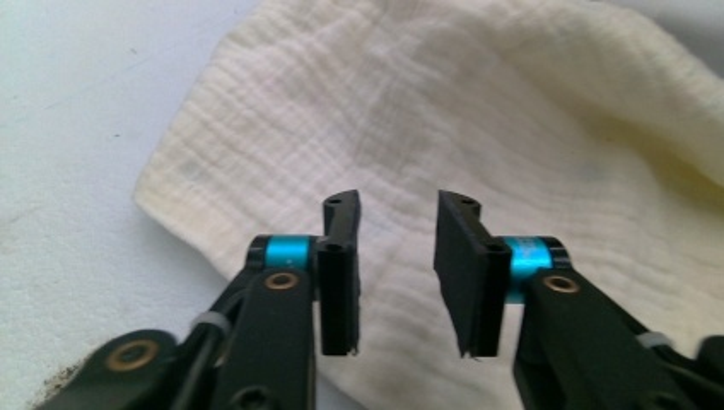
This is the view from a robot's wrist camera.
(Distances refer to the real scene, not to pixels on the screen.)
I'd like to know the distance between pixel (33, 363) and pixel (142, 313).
3.3 cm
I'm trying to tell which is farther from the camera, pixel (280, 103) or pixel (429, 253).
Pixel (280, 103)
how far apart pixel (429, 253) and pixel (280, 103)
9.5 cm
